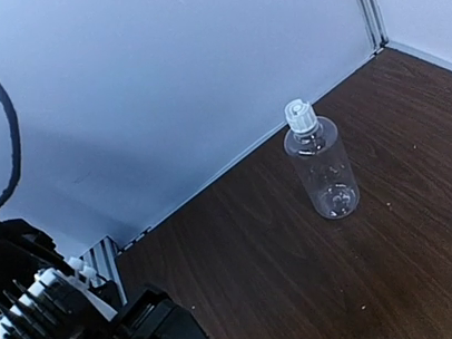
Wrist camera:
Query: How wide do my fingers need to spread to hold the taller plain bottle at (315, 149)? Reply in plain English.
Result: For the taller plain bottle at (315, 149), the width is 0.065m.
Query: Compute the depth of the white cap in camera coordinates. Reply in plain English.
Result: Relative to the camera, the white cap sits at a depth of 0.408m.
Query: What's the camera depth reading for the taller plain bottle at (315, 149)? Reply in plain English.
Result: As far as I can tell, the taller plain bottle at (315, 149) is 0.429m from the camera.
